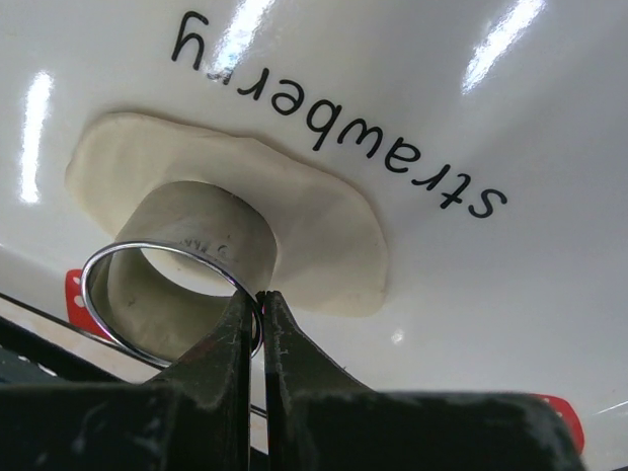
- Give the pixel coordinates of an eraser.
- eraser not visible
